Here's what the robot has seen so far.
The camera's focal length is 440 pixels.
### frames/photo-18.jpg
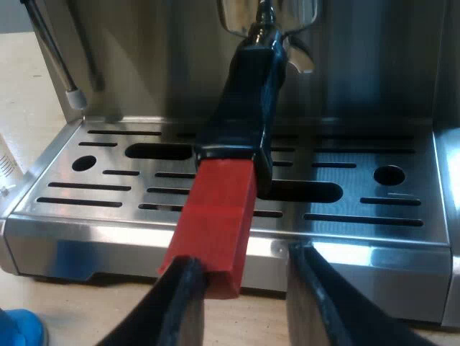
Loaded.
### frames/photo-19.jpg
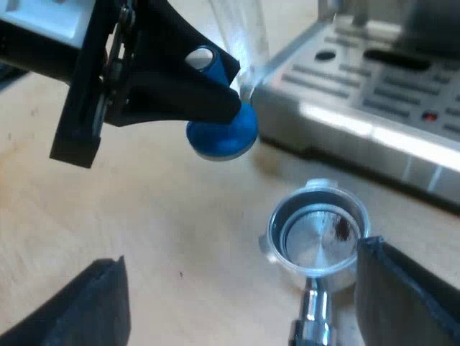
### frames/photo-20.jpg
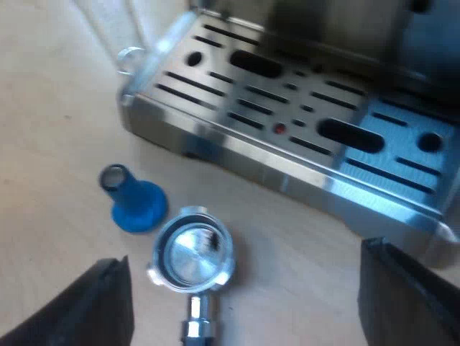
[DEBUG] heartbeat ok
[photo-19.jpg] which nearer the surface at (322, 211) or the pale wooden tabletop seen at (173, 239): surface at (322, 211)
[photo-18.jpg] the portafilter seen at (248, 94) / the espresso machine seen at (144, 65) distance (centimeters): 17.1
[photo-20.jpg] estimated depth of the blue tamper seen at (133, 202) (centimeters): 37.4
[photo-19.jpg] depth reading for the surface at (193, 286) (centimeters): 32.3
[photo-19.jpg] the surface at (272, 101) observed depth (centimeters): 36.4
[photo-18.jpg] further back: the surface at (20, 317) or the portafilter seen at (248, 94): surface at (20, 317)
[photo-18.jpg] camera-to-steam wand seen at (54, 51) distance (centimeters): 32.7
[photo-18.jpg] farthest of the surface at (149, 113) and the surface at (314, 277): surface at (149, 113)
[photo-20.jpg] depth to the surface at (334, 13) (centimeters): 35.8
